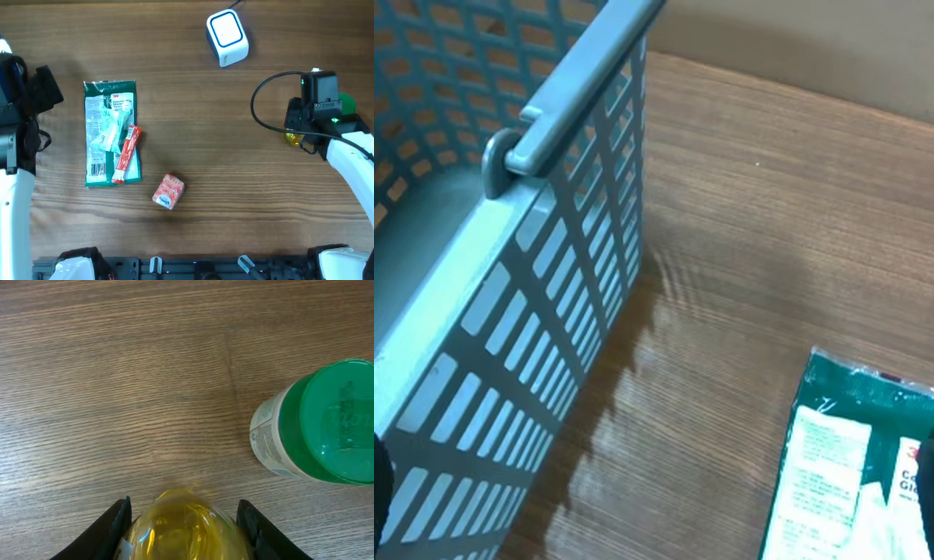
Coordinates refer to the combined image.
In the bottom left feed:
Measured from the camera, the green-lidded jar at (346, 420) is 5 inches away.
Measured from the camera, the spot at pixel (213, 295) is 9 inches away.
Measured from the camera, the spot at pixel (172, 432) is 8 inches away.
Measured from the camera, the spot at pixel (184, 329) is 9 inches away.
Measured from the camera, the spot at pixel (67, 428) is 8 inches away.
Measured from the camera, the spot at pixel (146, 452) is 8 inches away.
